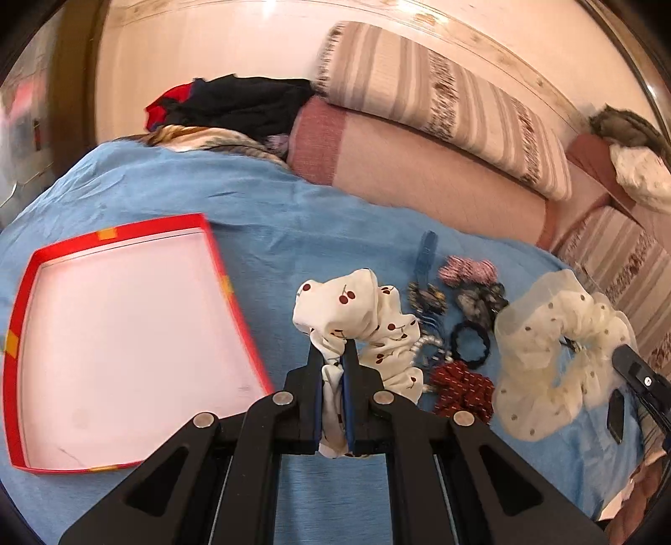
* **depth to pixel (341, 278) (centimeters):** 11.8
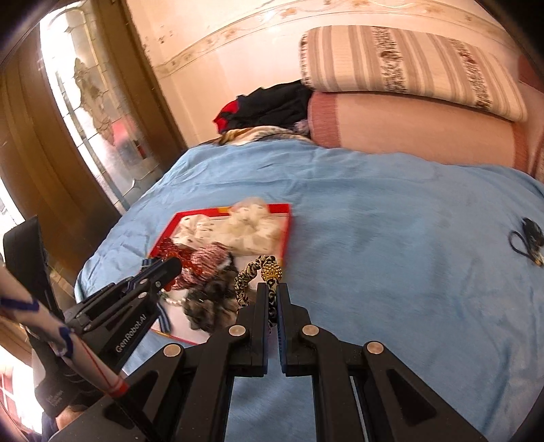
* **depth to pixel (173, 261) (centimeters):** 18.2
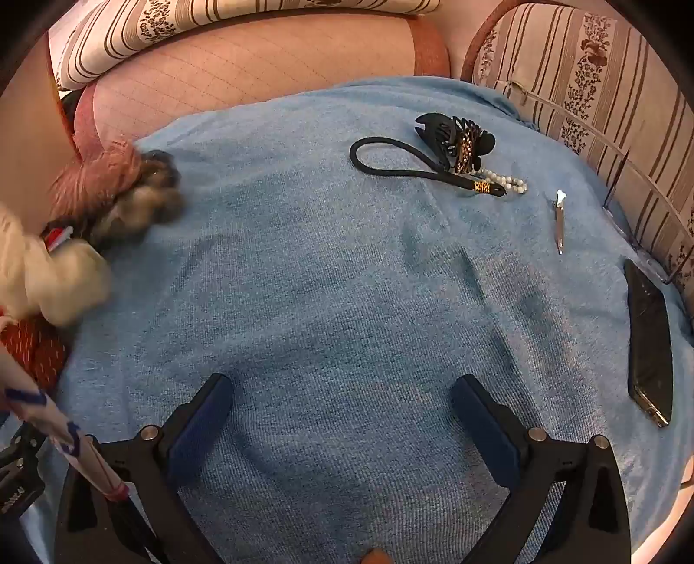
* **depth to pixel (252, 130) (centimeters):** 23.7
